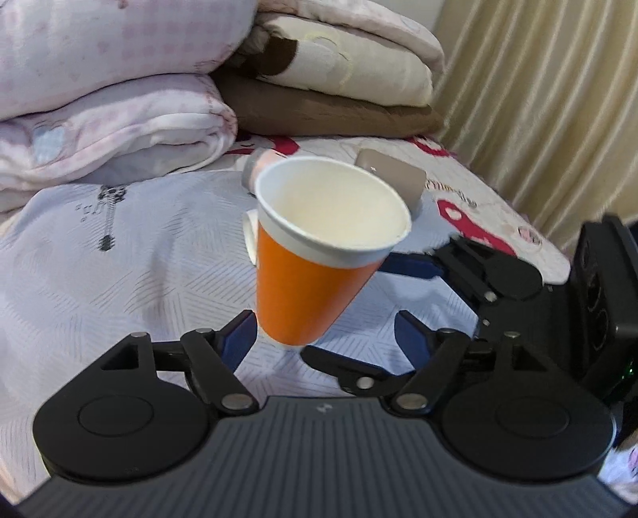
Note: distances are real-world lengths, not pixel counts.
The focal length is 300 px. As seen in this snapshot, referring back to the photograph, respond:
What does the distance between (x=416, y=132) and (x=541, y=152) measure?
469 millimetres

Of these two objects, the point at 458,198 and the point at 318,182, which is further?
the point at 458,198

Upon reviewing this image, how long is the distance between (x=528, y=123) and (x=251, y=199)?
3.339 feet

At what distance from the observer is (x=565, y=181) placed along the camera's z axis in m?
0.707

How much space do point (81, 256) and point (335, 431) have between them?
0.297 meters

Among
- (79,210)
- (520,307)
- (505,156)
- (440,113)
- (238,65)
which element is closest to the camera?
(520,307)

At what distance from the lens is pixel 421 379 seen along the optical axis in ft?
0.222

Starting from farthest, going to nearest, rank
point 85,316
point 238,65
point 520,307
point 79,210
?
point 238,65
point 79,210
point 85,316
point 520,307

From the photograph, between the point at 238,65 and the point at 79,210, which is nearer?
the point at 79,210

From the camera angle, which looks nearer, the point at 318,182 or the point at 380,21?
the point at 318,182

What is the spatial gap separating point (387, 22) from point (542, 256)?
2.100ft

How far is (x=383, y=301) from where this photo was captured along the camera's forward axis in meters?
0.300

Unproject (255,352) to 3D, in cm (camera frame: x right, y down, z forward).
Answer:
(-5.3, 8.3, 21.8)

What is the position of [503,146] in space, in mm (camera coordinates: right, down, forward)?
(689, -383, 942)

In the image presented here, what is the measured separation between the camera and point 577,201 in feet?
2.192

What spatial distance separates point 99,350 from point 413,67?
791 millimetres

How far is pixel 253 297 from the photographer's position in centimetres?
25.7

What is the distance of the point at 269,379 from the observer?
0.670 feet

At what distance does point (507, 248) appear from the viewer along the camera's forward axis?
1.723 ft

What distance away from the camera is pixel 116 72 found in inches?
9.62

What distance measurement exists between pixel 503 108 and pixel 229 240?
1144 mm

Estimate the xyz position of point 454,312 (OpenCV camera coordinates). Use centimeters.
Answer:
(15.3, 7.6, 31.7)

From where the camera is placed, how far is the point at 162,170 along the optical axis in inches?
14.19
